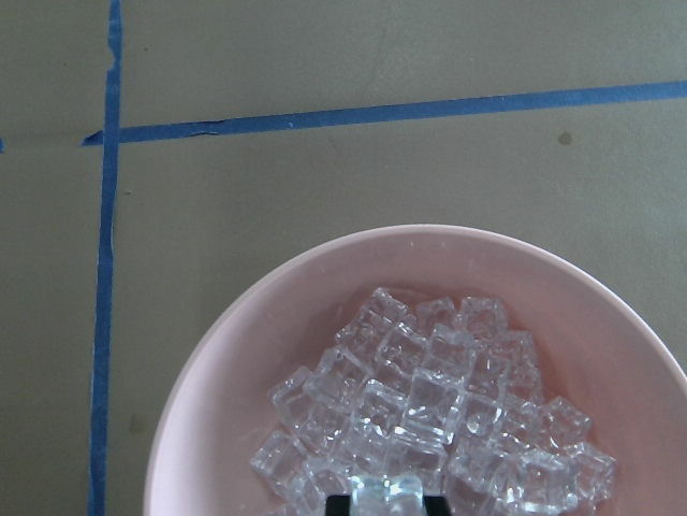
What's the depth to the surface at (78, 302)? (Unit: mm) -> Roughly 297 millimeters
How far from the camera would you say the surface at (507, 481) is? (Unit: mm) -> Roughly 218 millimeters
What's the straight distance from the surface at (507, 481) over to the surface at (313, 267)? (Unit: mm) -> Roughly 128 millimeters
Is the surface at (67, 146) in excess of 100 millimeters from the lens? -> Yes
